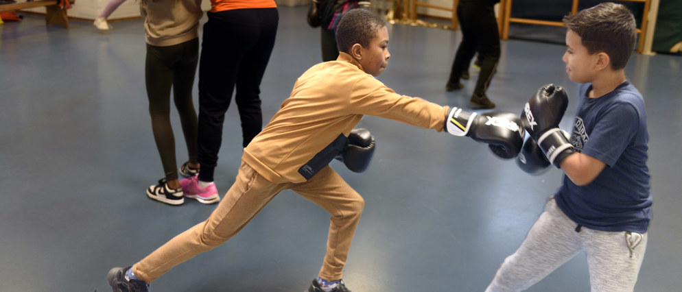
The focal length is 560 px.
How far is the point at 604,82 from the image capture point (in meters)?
1.46

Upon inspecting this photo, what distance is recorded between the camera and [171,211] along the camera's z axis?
265cm

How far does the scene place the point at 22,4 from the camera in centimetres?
653

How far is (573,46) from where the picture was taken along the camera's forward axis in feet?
4.85

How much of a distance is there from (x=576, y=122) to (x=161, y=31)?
176cm

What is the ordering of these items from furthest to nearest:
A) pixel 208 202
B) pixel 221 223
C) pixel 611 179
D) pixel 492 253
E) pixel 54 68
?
pixel 54 68 > pixel 208 202 > pixel 492 253 > pixel 221 223 > pixel 611 179

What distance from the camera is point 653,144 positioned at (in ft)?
11.4

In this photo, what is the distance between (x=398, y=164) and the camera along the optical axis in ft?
10.5

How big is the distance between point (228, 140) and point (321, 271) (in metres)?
1.71

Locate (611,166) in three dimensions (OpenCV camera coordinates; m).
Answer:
(0.69, 0.05, 1.42)

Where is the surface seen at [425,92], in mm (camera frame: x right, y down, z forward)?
(699, -445, 4590)

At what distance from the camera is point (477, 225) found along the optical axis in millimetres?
2527

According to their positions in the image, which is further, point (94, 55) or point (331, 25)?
point (94, 55)

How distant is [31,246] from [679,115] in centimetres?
416

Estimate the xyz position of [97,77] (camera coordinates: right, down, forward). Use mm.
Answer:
(-2098, -595, 4797)

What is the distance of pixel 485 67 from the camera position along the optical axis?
165 inches

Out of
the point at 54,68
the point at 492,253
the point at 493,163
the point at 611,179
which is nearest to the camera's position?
the point at 611,179

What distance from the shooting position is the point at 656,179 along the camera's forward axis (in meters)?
3.00

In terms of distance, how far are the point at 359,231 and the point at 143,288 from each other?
0.97 metres

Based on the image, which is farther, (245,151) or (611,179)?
(245,151)

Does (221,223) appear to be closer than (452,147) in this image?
Yes

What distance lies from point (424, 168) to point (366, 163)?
1.23m

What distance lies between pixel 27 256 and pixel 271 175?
1.23 meters
